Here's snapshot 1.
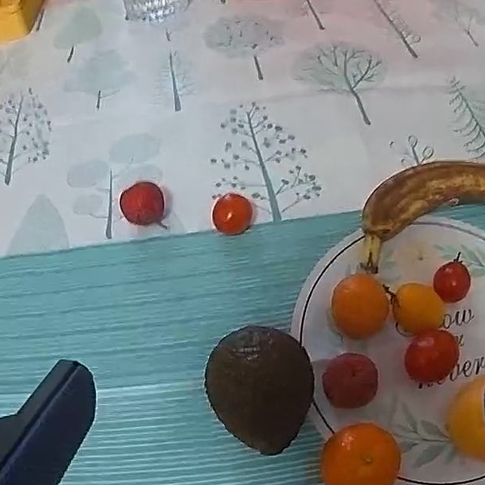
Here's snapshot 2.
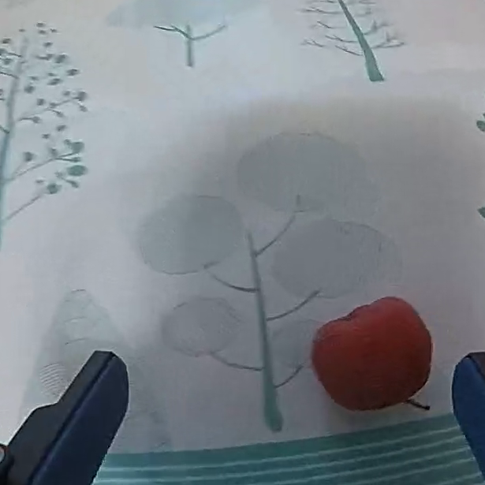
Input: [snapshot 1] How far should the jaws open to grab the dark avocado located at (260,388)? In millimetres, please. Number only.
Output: 63
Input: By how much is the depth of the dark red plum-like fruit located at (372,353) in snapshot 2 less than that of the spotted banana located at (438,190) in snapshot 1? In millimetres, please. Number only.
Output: 228
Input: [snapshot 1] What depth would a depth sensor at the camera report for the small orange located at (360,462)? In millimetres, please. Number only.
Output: 237
